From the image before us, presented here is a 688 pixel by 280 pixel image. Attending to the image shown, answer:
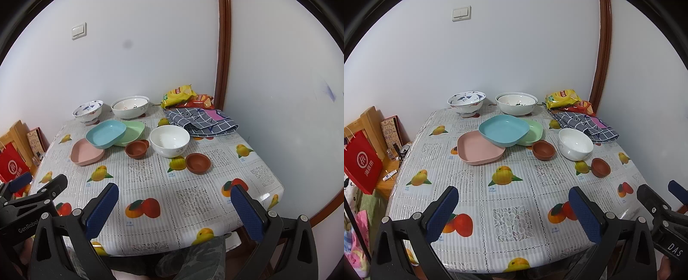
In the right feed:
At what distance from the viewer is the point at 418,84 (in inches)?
20.14

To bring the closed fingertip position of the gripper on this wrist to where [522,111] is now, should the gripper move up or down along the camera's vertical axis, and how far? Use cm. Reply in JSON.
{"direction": "up", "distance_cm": 19.9}

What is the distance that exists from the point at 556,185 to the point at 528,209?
102mm

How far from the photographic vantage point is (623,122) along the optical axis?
541 mm

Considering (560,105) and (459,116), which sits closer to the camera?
(459,116)

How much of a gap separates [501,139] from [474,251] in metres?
0.315

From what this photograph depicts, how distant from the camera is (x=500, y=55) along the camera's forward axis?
0.529 m

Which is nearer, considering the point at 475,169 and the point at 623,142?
the point at 475,169

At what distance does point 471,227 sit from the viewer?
0.765 ft

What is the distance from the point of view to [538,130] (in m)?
0.493

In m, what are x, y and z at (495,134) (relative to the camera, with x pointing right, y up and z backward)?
(-0.060, 0.052, -0.422)

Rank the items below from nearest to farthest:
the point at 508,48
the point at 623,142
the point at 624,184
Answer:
1. the point at 624,184
2. the point at 508,48
3. the point at 623,142

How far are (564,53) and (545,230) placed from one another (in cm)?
79.8

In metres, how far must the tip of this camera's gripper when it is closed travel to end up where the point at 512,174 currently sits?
0.221

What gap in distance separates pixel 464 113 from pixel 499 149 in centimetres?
26.5

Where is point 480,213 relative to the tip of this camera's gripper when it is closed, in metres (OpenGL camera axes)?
(-0.073, -0.103, -0.129)

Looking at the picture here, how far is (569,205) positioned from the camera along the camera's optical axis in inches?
11.05

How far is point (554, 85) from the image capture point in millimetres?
672

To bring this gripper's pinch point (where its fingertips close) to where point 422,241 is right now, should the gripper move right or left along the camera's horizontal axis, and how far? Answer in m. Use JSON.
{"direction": "left", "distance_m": 0.048}

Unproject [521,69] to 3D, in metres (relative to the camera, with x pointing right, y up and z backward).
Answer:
(0.039, 0.416, -0.594)

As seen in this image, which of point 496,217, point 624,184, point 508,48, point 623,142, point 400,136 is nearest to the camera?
point 496,217

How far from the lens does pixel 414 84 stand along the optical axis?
50.3 cm

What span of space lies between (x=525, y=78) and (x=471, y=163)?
1.749 ft

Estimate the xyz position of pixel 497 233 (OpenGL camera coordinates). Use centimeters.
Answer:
(-3.5, -16.9, -23.0)

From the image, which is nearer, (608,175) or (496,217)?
(496,217)

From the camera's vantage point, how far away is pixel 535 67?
59.6 centimetres

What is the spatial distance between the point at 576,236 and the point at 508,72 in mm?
714
